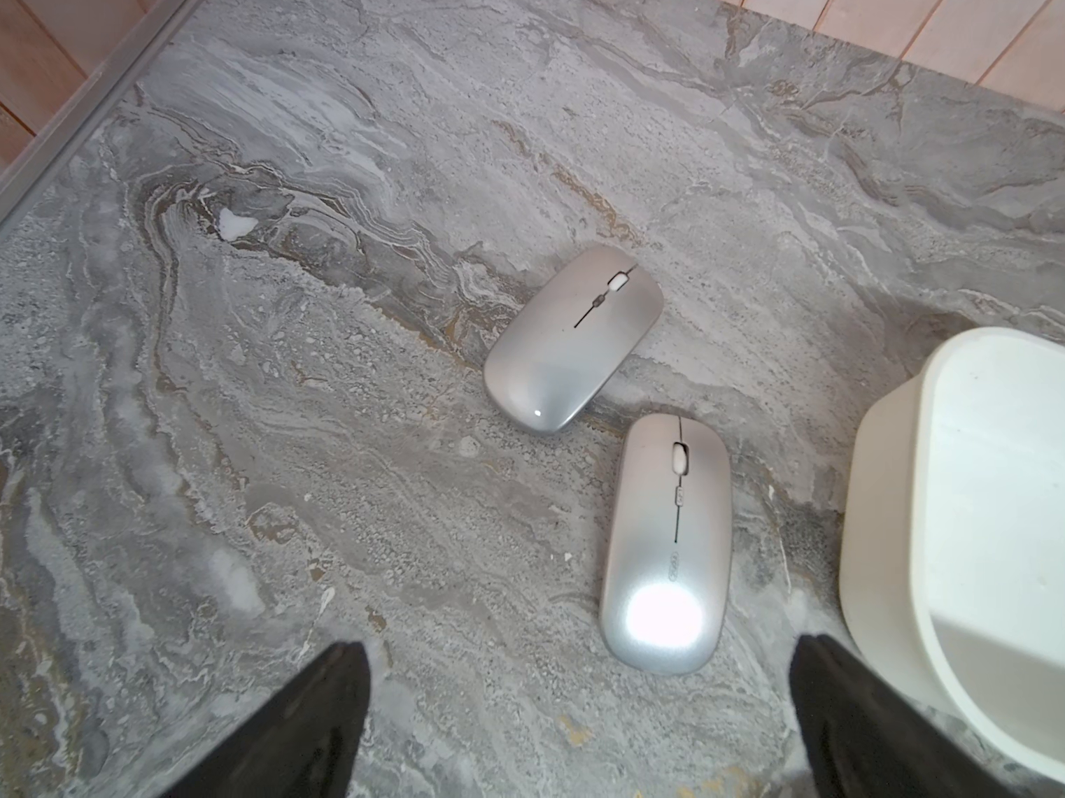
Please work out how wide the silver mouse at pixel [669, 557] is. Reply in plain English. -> The silver mouse at pixel [669, 557] is approximately 5.4 centimeters in width.
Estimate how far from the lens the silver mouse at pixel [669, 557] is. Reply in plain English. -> The silver mouse at pixel [669, 557] lies at roughly 20.3 centimeters from the camera.
